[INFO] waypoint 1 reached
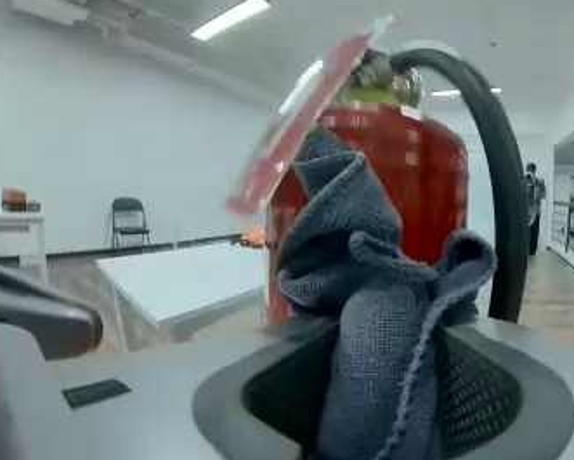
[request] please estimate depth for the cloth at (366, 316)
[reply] 0.09m
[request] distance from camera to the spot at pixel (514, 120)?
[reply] 3.42m
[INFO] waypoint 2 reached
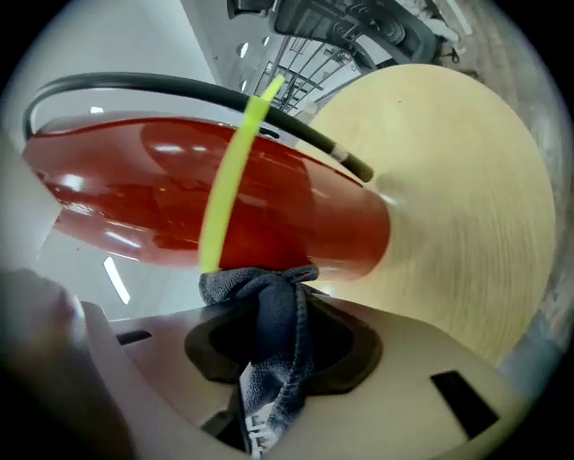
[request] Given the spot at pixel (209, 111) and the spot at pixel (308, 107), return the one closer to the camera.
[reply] the spot at pixel (308, 107)
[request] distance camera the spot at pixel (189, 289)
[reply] 3.74m
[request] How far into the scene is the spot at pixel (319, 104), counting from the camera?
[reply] 1.89m
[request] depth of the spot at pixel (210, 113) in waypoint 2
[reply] 3.48m
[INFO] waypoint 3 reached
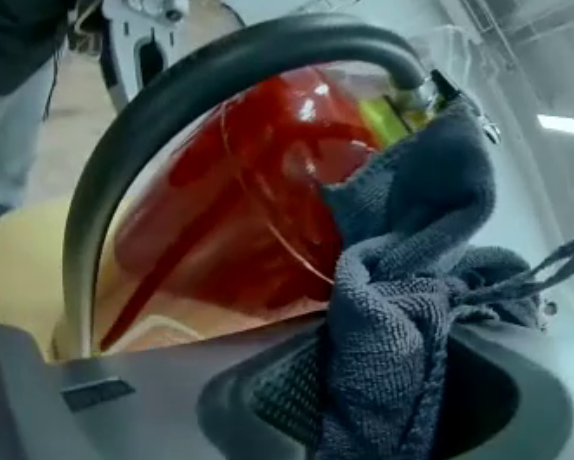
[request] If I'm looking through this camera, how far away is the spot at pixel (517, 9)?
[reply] 1.66m
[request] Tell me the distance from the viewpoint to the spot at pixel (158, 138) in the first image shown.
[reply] 4.08m
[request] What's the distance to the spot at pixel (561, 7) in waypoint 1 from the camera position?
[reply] 1.31m
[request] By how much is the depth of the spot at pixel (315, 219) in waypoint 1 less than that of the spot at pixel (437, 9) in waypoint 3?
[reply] 2.67m
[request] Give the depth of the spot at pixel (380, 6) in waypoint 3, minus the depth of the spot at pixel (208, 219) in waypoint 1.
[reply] -1.91m
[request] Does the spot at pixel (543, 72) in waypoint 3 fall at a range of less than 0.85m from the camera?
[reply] no
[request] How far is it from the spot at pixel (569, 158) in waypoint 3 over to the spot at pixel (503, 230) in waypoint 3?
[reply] 1.86m
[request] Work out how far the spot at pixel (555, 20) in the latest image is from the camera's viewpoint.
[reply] 1.22m
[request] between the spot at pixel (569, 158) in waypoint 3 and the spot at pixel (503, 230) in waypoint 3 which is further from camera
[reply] the spot at pixel (503, 230) in waypoint 3
